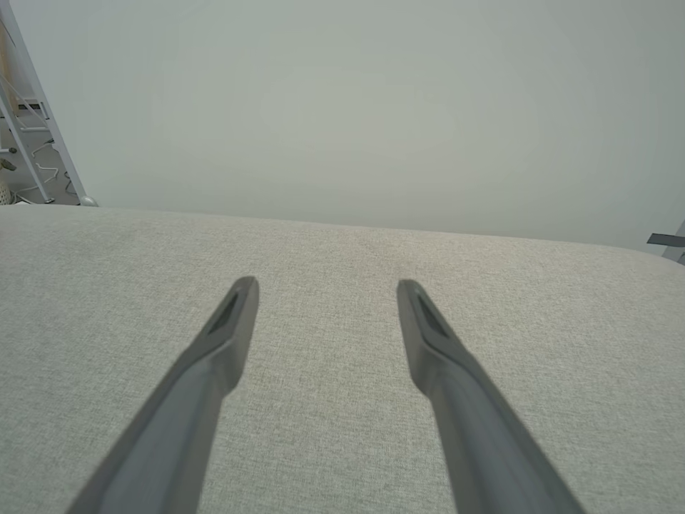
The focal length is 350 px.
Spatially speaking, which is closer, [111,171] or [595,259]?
[595,259]

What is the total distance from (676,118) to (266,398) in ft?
1.96

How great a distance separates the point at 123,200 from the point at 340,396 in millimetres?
711

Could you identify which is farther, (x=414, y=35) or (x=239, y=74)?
(x=239, y=74)

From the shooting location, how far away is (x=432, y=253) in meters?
0.38

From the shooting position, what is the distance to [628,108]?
0.47 meters

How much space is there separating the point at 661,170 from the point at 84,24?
0.89m

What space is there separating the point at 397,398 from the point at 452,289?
0.13m

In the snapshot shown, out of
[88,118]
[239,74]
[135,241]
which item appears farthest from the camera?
[88,118]

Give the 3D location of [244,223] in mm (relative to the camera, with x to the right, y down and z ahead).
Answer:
(-121, -41, 424)

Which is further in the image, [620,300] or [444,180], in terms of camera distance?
[444,180]

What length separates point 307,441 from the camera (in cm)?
20.7

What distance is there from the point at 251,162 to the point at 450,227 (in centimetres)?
36.2

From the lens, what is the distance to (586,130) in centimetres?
49.1

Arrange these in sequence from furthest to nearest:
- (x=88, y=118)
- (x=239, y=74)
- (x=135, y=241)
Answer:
(x=88, y=118), (x=239, y=74), (x=135, y=241)

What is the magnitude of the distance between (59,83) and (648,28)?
0.89m

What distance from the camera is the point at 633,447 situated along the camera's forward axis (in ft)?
0.72

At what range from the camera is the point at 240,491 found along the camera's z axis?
184mm

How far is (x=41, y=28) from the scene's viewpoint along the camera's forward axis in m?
0.53

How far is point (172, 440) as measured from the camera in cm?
6.0

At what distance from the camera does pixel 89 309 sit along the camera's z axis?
28.3cm

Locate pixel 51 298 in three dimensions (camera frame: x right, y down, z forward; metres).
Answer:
(-0.265, 0.038, 0.294)

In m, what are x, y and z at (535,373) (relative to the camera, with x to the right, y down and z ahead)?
(0.136, 0.082, 0.257)
